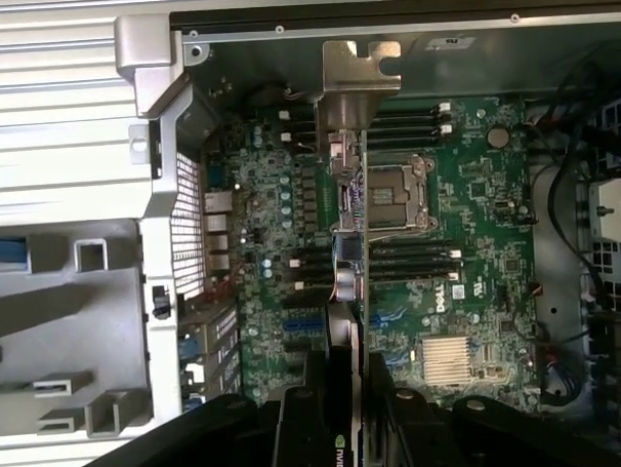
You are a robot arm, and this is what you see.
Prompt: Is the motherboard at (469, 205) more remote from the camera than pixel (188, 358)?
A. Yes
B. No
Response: A

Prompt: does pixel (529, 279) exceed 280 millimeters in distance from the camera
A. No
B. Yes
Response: B

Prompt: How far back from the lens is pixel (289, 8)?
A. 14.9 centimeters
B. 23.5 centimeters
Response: B

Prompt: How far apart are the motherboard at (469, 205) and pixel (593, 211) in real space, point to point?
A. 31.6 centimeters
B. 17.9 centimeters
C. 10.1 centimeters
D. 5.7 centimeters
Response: C

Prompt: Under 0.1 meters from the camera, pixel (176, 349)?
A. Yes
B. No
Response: B

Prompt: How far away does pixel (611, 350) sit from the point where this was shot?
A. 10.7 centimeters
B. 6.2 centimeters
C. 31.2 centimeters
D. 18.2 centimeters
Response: C

